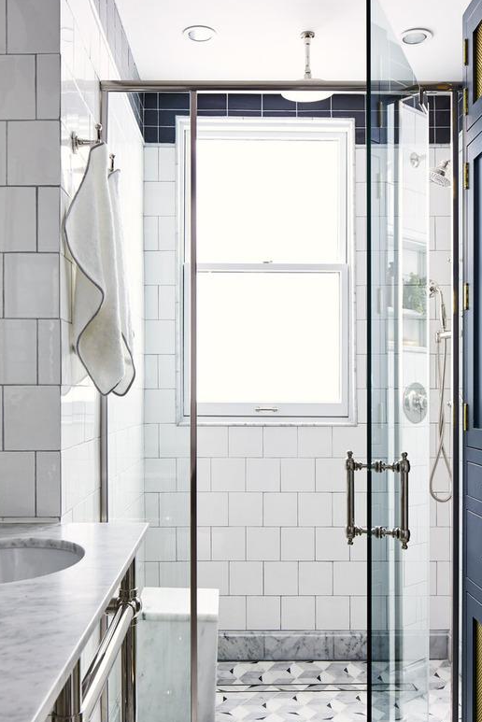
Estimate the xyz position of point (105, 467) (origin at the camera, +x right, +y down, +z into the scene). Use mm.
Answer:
(-447, 351, 2483)

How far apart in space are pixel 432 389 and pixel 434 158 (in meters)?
1.14

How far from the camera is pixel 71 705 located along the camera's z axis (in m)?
1.03

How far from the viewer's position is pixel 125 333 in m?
2.15

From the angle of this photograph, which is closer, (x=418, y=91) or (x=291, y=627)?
(x=418, y=91)

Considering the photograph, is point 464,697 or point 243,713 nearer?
point 464,697

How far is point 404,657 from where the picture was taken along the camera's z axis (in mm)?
2182

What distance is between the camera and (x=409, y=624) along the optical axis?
2.26 m

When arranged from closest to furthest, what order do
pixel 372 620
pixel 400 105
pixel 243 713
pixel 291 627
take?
pixel 372 620
pixel 400 105
pixel 243 713
pixel 291 627

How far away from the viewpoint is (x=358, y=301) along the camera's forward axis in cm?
368

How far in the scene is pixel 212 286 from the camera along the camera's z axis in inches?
148

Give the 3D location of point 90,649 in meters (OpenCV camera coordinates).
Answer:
(-0.46, 0.88, 2.26)

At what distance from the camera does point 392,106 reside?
6.85ft

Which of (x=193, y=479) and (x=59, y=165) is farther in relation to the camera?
(x=193, y=479)

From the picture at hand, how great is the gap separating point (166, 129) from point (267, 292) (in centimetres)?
113

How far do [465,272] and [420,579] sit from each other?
3.26 feet

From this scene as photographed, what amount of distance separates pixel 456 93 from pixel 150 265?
113 centimetres

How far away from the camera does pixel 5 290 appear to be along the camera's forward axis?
197 cm

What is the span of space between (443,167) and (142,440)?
1403 mm

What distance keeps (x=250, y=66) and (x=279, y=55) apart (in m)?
0.18

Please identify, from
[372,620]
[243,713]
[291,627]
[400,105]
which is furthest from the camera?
[291,627]

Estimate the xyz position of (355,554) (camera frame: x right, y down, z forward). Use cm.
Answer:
(55, 93, 363)

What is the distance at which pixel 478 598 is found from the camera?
2.26 meters
